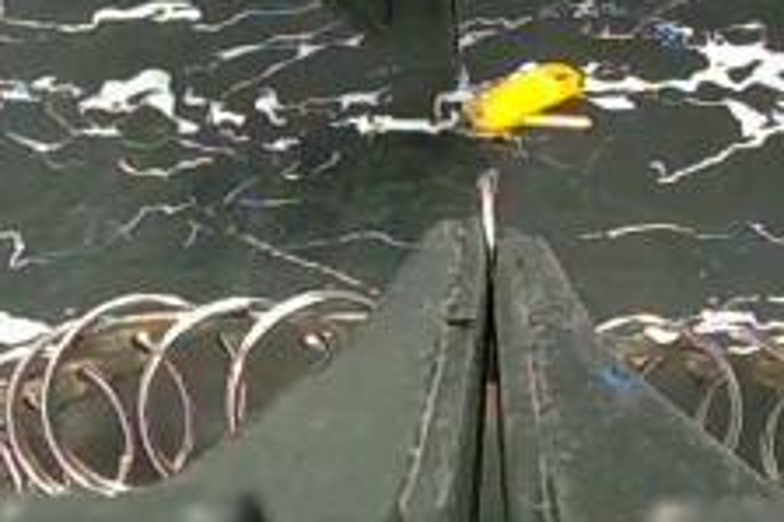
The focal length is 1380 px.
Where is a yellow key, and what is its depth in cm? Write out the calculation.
Position in the image: (526, 92)
Endpoints: (470, 122), (579, 68)
Span in the image = sqrt((579 - 470)^2 + (122 - 68)^2) = 122 px
Physical span: about 5.2 cm
Depth = focal length * physical span / span in the image = 1380 * 5.2 / 122 = 58.8 cm
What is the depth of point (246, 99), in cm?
58.2
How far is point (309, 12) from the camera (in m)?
0.620
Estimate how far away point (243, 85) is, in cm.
58.8
